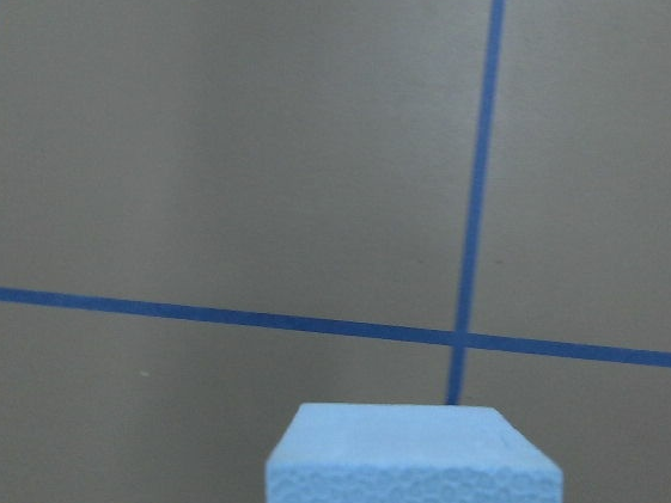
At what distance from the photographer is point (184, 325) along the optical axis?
383mm

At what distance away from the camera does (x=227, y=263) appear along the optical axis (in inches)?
15.29

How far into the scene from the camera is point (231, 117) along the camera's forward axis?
405 mm

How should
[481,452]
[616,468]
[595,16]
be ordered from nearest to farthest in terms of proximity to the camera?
[481,452], [616,468], [595,16]

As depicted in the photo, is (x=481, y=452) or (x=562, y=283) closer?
(x=481, y=452)

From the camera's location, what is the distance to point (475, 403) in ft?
1.210

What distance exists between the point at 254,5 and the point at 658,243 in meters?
0.342

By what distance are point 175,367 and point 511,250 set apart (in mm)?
246

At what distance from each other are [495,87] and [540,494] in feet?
1.145

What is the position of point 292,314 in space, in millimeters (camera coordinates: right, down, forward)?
(-30, 44, 382)

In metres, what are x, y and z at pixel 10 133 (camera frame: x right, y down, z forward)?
(-0.236, -0.086, 0.408)

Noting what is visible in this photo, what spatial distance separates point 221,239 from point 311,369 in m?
0.110

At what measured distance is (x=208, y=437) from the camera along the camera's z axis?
14.58 inches

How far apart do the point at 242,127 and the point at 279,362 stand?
171 mm

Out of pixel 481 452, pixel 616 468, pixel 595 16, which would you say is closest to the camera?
pixel 481 452

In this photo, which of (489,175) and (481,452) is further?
(489,175)

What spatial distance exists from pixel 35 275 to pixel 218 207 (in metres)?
0.135

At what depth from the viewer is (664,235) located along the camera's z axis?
1.253ft

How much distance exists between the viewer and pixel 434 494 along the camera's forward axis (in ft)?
0.352

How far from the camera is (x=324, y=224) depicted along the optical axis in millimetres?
391

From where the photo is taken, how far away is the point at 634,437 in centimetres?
36.2

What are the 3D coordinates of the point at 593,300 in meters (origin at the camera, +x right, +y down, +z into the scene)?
(0.179, 0.034, 0.377)

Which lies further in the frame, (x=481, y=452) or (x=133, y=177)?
(x=133, y=177)
